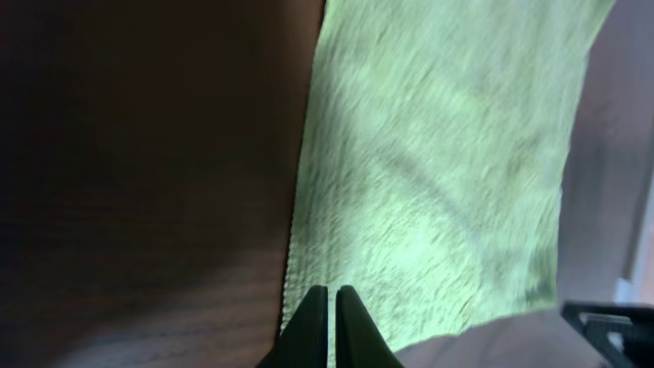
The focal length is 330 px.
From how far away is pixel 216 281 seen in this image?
0.347 feet

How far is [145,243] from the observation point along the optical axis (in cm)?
9.0

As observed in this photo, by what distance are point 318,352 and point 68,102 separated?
78 millimetres

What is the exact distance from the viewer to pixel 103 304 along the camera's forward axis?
0.086 m

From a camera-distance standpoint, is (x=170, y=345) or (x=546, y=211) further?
(x=546, y=211)

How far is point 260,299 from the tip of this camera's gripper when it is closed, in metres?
0.033

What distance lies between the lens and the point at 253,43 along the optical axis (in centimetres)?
10.2

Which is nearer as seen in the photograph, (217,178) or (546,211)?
(217,178)

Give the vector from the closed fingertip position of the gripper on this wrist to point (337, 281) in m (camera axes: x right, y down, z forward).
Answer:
(0.005, 0.005, 0.038)

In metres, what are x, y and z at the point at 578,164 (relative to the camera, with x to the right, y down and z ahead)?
(0.267, -0.022, 0.351)

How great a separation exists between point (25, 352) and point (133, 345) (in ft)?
0.075

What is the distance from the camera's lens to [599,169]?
1.415ft

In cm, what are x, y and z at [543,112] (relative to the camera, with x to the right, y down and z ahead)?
(16.8, -5.6, 25.8)

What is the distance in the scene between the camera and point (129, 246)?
0.288ft

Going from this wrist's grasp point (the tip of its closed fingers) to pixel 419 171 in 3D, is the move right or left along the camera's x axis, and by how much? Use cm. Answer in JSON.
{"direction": "right", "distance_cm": 4.4}

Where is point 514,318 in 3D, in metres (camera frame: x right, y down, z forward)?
(0.171, 0.123, 0.302)

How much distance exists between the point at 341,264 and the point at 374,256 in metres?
0.019

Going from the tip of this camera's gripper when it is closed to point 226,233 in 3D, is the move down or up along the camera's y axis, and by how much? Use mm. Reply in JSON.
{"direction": "up", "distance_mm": 18}

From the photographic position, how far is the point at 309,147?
4.71 inches

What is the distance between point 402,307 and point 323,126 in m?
0.105

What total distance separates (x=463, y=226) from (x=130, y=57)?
0.593 ft

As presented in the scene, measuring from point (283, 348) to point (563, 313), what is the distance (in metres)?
0.327

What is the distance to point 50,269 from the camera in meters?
0.078

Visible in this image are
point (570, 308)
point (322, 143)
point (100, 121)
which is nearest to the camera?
point (100, 121)

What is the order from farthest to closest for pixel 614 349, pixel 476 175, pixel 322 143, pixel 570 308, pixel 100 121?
1. pixel 570 308
2. pixel 614 349
3. pixel 476 175
4. pixel 322 143
5. pixel 100 121

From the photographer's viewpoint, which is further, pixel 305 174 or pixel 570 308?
pixel 570 308

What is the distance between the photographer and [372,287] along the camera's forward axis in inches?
5.90
